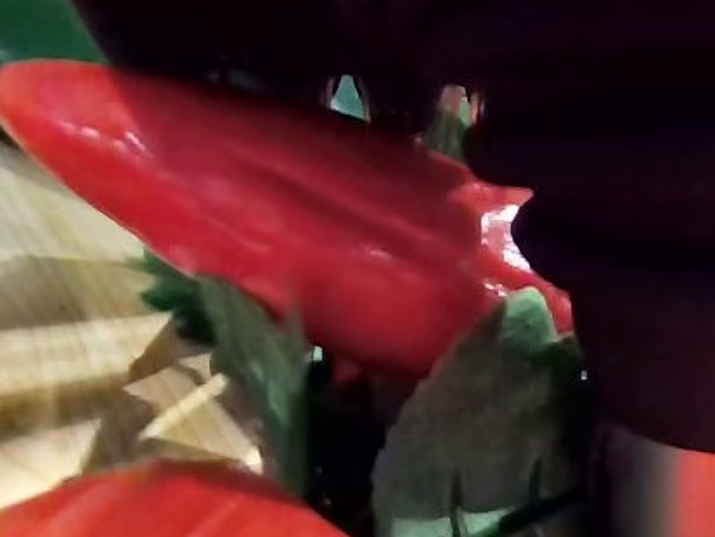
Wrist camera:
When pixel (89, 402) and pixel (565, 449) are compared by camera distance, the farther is pixel (89, 402).
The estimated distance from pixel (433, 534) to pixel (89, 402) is 7.8 centimetres.
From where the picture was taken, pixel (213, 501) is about 6.0 centimetres away.
